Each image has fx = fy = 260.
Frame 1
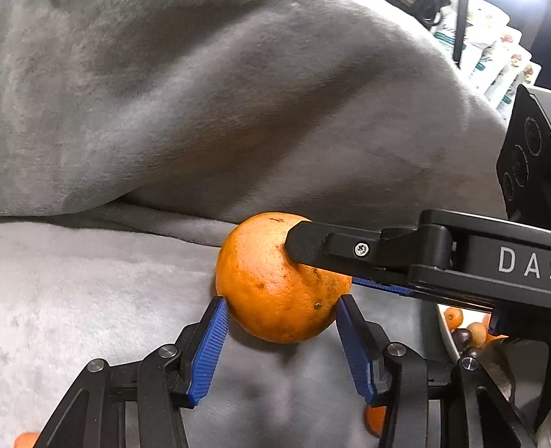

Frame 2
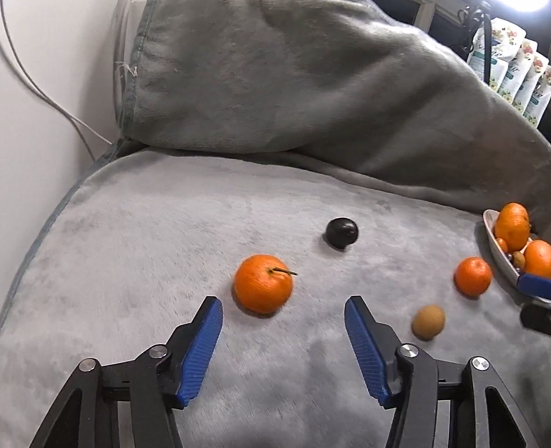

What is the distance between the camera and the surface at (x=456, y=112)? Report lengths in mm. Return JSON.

{"result_mm": 236}

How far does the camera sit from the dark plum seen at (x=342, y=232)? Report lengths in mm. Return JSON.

{"result_mm": 201}

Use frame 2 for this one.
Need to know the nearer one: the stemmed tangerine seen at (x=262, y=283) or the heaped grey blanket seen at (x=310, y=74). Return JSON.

{"result": "stemmed tangerine"}

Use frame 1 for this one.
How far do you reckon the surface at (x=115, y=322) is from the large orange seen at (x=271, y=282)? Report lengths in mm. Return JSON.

{"result_mm": 98}

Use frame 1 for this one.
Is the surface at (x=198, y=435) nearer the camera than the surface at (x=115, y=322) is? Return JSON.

{"result": true}

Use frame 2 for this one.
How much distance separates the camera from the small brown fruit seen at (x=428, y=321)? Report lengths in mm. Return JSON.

{"result_mm": 153}

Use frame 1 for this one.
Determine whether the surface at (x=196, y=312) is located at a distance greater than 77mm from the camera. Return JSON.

{"result": true}

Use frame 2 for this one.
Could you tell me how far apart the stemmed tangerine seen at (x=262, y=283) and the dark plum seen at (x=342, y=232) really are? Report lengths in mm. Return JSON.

{"result_mm": 87}

